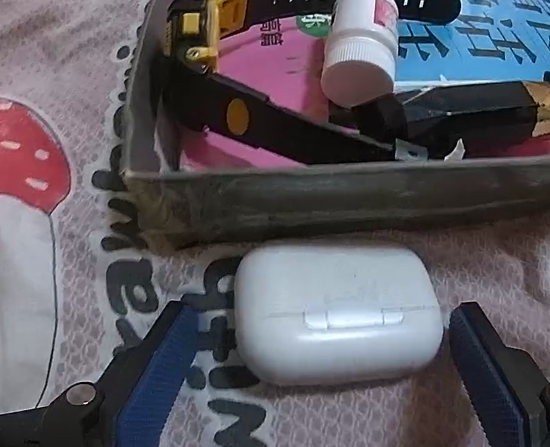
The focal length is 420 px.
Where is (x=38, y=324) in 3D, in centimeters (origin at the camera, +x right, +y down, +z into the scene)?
(-7.0, 3.0, 10.8)

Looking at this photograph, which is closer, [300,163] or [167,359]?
[167,359]

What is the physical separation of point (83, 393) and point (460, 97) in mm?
132

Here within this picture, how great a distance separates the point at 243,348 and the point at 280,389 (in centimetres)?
1.8

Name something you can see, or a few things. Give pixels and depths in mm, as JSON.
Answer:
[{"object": "shallow grey box", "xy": [403, 200], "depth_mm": 115}, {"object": "white earbud case", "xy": [338, 314], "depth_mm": 106}, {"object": "small white bottle", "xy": [360, 46], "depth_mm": 128}, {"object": "yellow-and-black watch", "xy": [205, 36], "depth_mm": 114}]

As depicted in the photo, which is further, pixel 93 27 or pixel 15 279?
pixel 93 27

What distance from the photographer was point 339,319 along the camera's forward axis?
105 mm

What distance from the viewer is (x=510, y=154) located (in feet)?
0.434

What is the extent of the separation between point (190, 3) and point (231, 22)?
3.6 cm

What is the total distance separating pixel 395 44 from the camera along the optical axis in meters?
0.134

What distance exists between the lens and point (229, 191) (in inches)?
4.19

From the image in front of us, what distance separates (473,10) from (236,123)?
15.0 centimetres

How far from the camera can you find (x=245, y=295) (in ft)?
0.362

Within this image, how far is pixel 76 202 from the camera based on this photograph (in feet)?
0.429

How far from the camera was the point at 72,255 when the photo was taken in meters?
0.120

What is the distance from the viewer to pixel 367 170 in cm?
10.0

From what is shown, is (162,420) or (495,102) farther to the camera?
(495,102)

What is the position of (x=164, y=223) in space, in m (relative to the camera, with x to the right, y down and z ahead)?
(-0.032, 0.000, 0.118)
